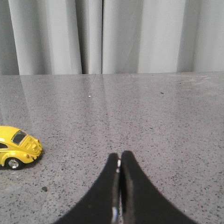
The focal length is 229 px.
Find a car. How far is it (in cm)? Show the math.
Position in the image: (2, 151)
Endpoints: (4, 166), (9, 126)
Span in the image = sqrt((9 - 4)^2 + (166 - 126)^2) = 40 px
Physical span: about 5.0 cm
Depth = focal length * physical span / span in the image = 229 * 5.0 / 40 = 28.6 cm
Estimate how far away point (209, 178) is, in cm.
25.0
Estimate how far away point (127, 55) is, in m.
0.681
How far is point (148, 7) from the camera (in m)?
0.623
